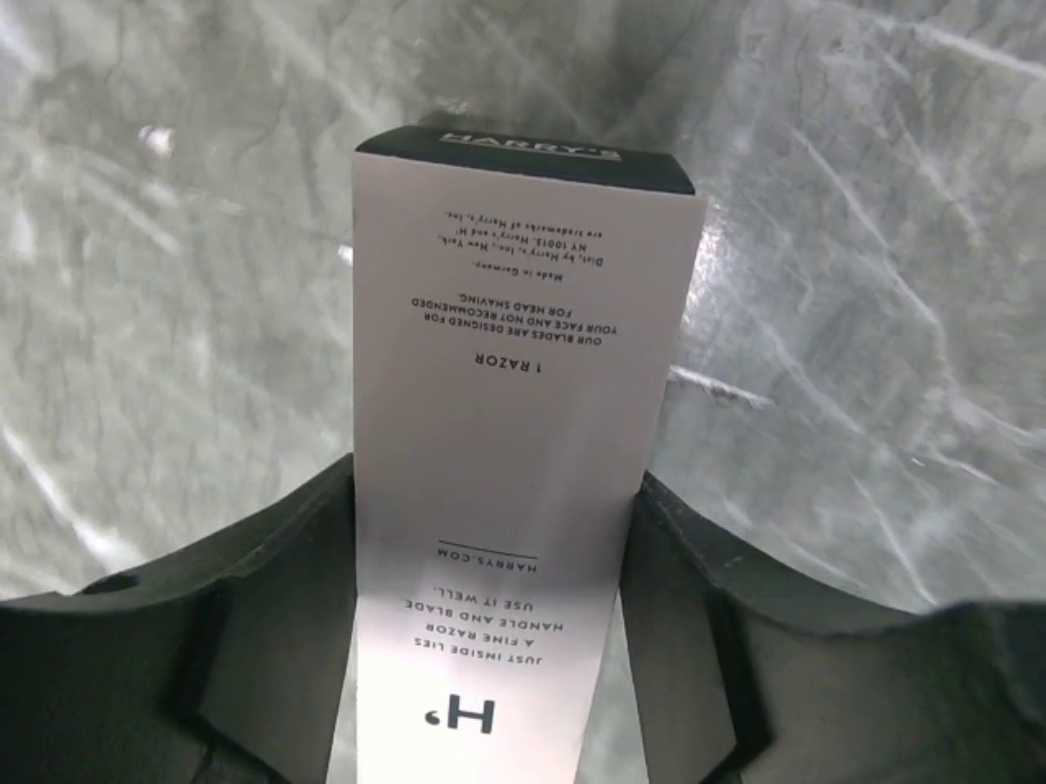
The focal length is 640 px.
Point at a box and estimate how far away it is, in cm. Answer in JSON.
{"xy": [525, 265], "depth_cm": 10.2}
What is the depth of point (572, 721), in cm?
14.3
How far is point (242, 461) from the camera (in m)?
0.17
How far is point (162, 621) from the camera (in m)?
0.06
